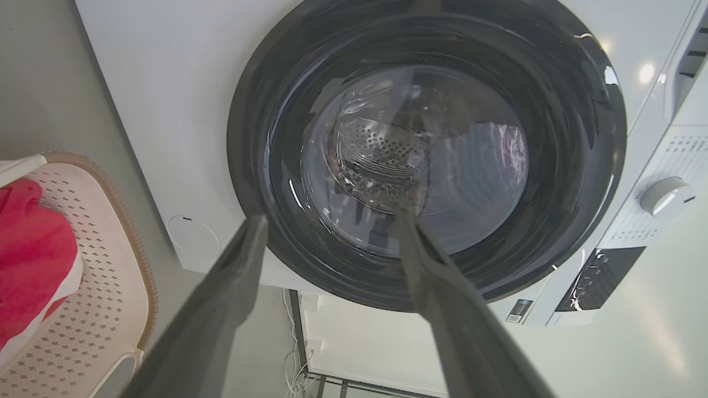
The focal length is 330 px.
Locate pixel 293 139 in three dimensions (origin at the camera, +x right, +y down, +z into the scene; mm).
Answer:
(-80, -77, 408)

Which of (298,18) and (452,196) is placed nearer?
(298,18)

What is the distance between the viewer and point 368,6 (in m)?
0.288

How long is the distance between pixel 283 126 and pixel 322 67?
0.091m

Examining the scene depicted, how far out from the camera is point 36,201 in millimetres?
310

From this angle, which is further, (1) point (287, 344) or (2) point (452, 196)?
(1) point (287, 344)

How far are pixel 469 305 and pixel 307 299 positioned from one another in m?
1.357

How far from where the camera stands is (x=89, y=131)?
0.428m

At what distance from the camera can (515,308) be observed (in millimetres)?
570

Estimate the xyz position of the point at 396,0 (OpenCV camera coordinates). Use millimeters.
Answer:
(39, -182, 281)

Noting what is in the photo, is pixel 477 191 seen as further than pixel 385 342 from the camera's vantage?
No

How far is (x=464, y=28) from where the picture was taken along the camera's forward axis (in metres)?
0.296

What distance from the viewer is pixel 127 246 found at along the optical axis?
1.210ft

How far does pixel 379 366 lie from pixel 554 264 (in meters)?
1.410

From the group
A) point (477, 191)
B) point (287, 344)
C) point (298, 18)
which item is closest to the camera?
point (298, 18)

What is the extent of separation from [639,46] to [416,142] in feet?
0.802

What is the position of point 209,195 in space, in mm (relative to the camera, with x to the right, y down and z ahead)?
(-241, -6, 515)

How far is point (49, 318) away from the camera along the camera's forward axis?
39.1 centimetres

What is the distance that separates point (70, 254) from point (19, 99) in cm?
19.5

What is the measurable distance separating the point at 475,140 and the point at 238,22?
0.317m

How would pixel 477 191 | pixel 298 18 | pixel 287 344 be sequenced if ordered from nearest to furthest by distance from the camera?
pixel 298 18, pixel 477 191, pixel 287 344

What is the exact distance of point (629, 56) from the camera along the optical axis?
0.310 m

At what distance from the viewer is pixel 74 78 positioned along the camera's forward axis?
392 mm
